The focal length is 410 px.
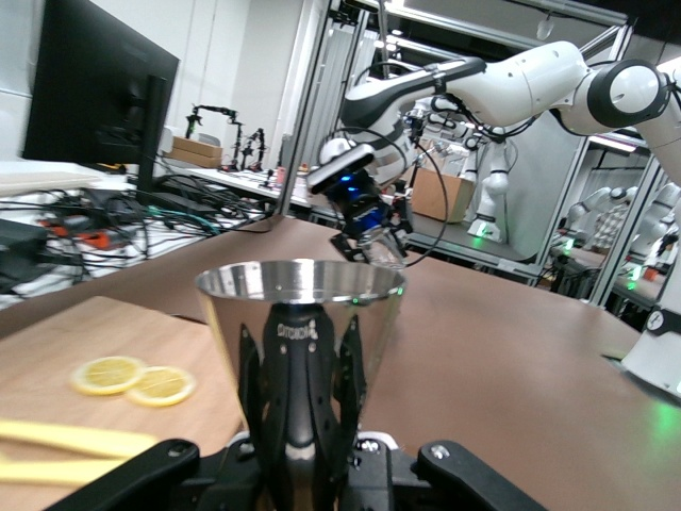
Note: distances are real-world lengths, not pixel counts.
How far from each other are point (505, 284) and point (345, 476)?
138.4cm

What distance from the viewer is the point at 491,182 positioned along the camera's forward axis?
2.58 meters

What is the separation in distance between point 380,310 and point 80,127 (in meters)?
0.98

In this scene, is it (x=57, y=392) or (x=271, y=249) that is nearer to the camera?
(x=57, y=392)

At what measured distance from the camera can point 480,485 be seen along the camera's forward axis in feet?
0.33

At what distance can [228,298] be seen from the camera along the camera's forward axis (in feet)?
0.28

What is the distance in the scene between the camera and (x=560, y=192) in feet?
6.67

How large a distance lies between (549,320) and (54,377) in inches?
41.69

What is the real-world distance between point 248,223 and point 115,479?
46.47 inches

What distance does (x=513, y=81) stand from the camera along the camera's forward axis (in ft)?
1.99

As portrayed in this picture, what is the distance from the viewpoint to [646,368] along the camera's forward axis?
2.563ft

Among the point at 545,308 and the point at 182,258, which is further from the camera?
the point at 545,308

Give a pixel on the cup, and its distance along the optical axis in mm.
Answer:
[300, 318], 83 mm

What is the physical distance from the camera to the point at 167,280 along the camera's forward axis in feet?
2.18

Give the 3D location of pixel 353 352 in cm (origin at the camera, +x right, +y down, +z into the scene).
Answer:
(0.2, 2.0, 8.9)

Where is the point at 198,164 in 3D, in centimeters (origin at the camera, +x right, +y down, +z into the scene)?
(-88.5, -58.0, 249.7)

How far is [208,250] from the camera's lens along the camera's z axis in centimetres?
87.5

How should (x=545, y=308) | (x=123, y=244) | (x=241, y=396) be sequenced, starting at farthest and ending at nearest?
(x=545, y=308) → (x=123, y=244) → (x=241, y=396)
